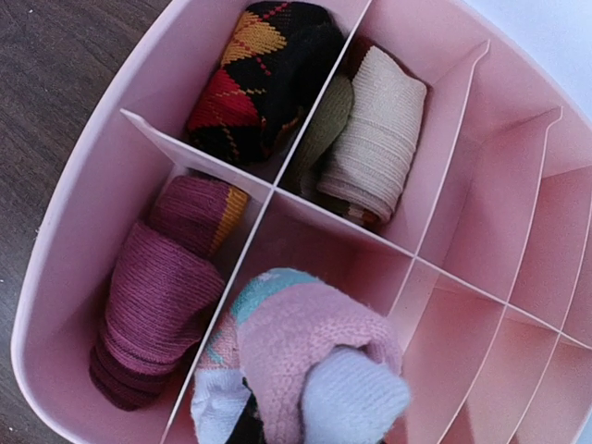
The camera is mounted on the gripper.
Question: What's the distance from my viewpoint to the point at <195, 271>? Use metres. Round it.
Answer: The depth is 0.12 m.

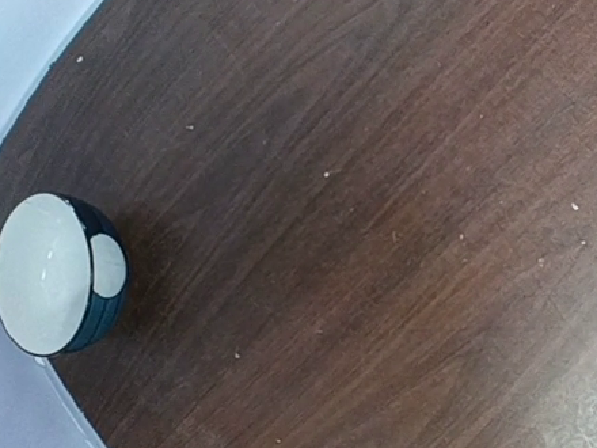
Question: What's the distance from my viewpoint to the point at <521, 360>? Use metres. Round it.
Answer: The depth is 0.23 m.

